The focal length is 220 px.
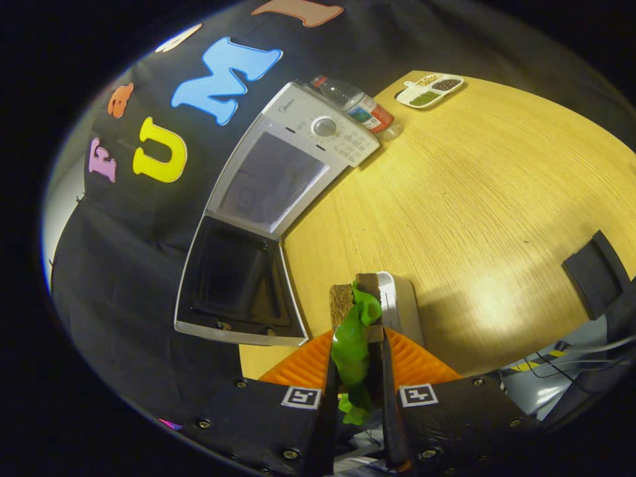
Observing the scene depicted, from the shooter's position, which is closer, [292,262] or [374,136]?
[374,136]

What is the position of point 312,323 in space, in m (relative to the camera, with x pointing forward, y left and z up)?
(0.375, 0.016, -0.179)

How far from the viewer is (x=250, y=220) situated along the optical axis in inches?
22.09

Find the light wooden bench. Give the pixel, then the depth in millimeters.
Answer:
[474,198], 205 millimeters

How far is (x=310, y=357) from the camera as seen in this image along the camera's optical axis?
98mm

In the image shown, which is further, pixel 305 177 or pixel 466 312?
pixel 305 177

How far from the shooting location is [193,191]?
0.812 metres

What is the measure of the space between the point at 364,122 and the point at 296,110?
13.3cm

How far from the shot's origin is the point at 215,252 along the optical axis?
1.343 feet

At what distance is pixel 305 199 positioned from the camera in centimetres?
51.6

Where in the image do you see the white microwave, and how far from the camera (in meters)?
(289, 173), 0.464 meters

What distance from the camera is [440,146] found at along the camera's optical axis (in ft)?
0.896

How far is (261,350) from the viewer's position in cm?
53.0

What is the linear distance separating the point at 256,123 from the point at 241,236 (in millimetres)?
293

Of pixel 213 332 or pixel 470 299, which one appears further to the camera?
pixel 213 332

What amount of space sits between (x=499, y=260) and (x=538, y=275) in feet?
0.159

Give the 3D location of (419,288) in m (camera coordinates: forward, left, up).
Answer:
(0.229, -0.118, -0.068)

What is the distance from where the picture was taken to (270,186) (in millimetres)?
488

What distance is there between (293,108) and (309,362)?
38.4 centimetres
